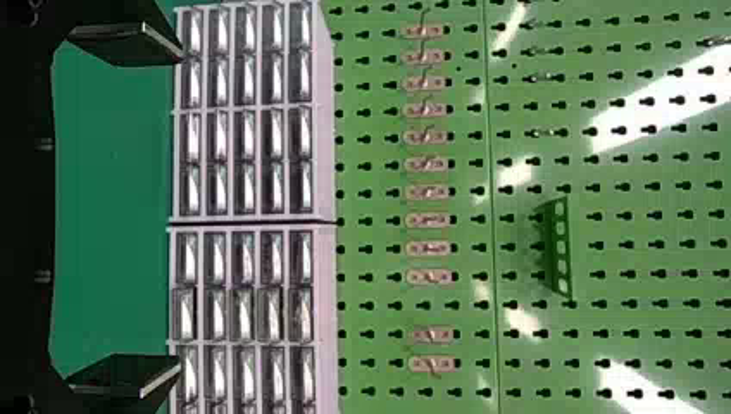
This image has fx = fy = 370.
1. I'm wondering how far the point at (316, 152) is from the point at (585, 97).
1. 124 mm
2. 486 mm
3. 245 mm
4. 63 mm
2
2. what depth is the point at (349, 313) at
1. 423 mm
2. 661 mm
2
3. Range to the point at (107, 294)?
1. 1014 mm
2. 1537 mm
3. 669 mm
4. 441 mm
4
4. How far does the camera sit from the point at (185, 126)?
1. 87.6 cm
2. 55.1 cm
2
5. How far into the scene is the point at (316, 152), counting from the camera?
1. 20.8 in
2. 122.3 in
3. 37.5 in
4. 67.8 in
1
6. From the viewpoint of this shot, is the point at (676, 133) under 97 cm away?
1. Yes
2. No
1
